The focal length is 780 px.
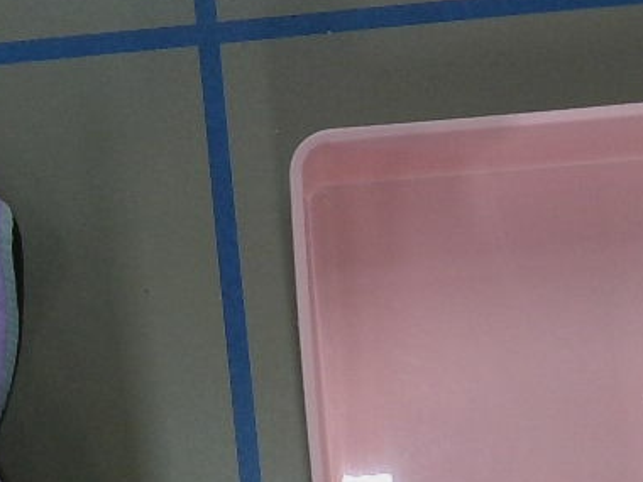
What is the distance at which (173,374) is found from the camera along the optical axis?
14.31 inches

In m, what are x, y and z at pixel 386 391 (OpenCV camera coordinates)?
(0.030, 0.070, 0.367)

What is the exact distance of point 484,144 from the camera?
1.014 feet

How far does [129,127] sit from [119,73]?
26 millimetres

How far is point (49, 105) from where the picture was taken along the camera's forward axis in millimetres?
362

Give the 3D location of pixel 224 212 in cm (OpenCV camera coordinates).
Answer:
(-4.6, -1.4, 36.7)

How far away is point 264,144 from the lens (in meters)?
0.369

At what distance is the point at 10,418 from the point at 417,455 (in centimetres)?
19.1

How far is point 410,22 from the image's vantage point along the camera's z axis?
14.77 inches

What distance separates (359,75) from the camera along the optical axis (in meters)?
0.373

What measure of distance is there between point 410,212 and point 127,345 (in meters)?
0.147

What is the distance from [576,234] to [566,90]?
0.226ft

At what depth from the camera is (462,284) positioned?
1.216ft

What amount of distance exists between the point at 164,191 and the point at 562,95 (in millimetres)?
194

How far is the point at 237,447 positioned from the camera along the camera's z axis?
0.365m

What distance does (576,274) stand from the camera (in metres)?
0.374

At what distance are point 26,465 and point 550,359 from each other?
0.821ft

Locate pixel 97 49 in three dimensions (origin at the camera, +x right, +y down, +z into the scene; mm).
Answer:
(-106, -90, 364)
